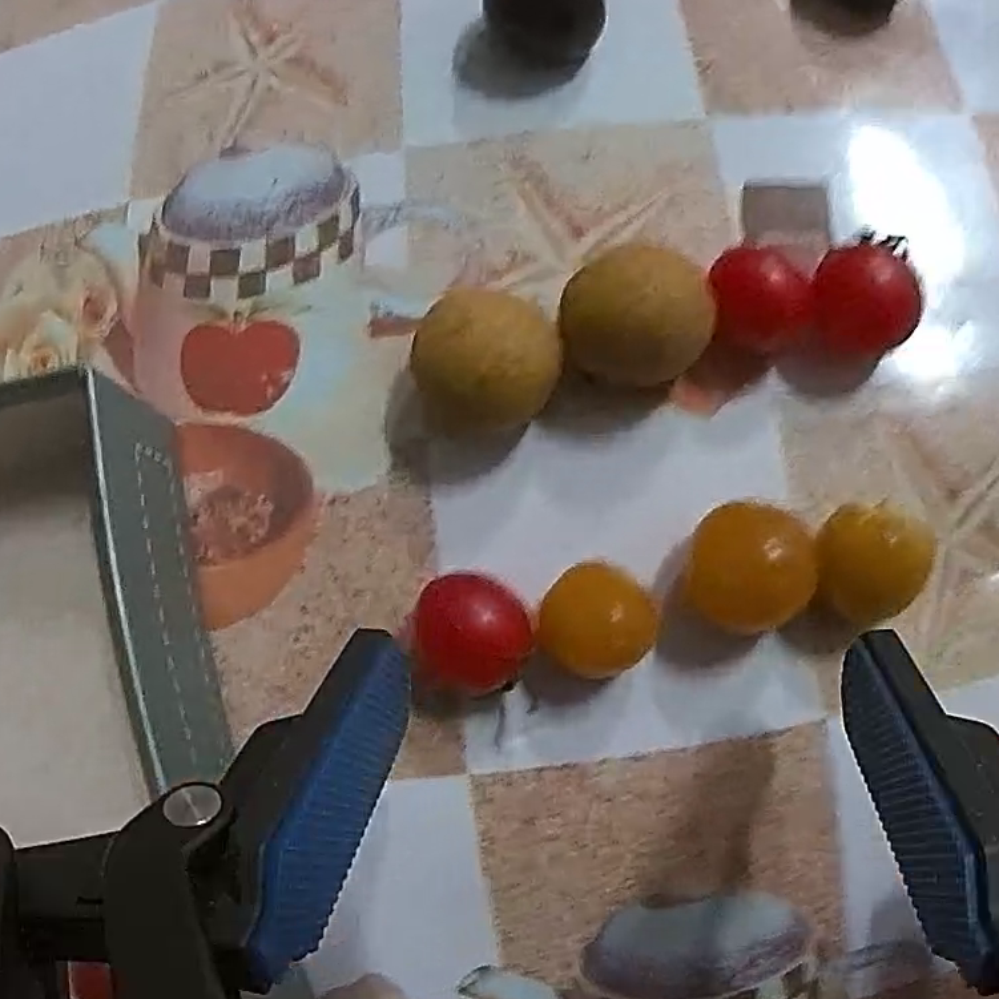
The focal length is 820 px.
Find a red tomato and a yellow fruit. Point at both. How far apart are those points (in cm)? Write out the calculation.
Red tomato: at (760, 293), depth ~ 14.6 cm
Yellow fruit: at (878, 551), depth ~ 13.5 cm
Difference across the image ~ 4.9 cm
Depth difference = 14.6 - 13.5 = 1.1 cm
Total distance = sqrt(difference across the image**2 + depth difference**2) = sqrt(4.9**2 + 1.1**2) = 5.0 cm
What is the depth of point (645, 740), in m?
0.143
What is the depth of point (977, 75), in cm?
18.1
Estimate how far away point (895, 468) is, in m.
0.157
